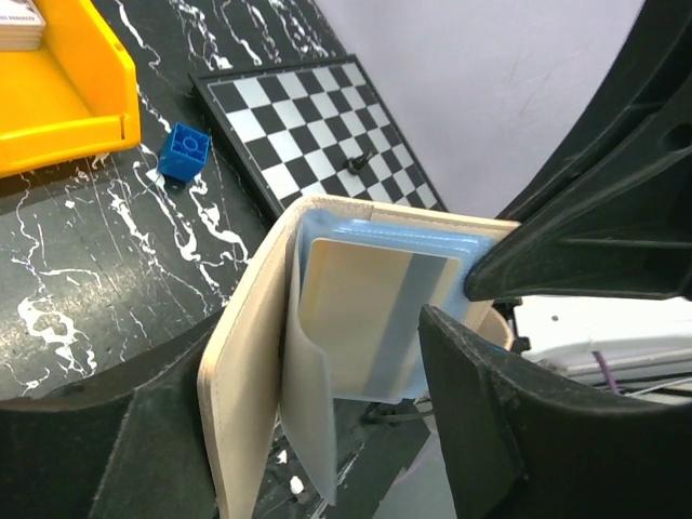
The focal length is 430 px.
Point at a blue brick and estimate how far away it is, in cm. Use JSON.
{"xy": [184, 151], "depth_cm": 38.1}
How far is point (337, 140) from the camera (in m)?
0.558
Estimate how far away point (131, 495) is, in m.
0.069
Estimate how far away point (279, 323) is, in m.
0.146
